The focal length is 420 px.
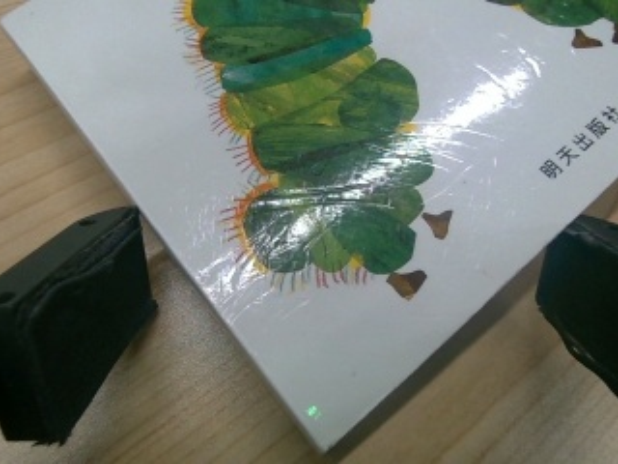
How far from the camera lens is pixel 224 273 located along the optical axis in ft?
0.28

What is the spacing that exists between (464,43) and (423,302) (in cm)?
6.1

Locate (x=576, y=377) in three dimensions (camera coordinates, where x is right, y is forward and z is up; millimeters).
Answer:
(64, 98, -35)

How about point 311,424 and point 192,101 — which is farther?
point 192,101

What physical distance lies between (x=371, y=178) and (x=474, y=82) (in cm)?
3.4

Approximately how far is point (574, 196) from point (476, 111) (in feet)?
0.09

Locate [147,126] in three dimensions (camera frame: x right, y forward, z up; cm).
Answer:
(-3.7, 9.7, 2.4)

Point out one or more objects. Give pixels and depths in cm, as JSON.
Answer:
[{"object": "book", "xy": [371, 145], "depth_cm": 8.8}]

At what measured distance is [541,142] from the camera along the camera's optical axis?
0.290 ft

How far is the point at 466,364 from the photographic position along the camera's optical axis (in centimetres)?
9.7

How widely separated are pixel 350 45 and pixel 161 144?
0.05m

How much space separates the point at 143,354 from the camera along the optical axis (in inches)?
3.63

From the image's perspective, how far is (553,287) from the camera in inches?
3.29

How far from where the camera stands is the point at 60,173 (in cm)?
10.9

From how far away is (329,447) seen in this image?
0.08 m

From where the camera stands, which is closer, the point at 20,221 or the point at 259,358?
the point at 259,358

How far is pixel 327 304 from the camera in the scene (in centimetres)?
8.3
